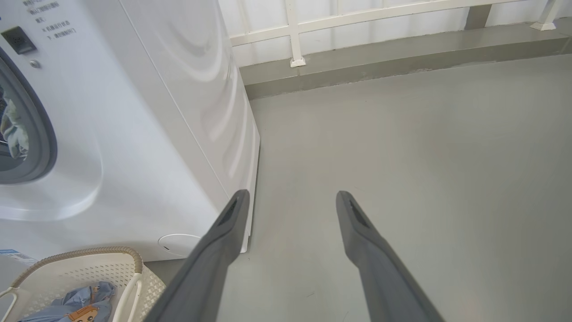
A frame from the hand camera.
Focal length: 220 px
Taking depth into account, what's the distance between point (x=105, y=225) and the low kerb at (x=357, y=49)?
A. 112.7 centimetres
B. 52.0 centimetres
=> A. 112.7 centimetres
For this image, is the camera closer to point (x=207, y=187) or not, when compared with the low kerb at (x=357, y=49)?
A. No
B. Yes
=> B. Yes
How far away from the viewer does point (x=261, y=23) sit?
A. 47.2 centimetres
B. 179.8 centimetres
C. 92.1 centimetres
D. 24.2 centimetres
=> C. 92.1 centimetres
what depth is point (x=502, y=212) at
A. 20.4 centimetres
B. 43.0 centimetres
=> B. 43.0 centimetres
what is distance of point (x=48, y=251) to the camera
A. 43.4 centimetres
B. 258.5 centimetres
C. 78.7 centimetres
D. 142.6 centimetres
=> A. 43.4 centimetres
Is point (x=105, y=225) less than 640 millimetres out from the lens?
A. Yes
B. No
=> A. Yes
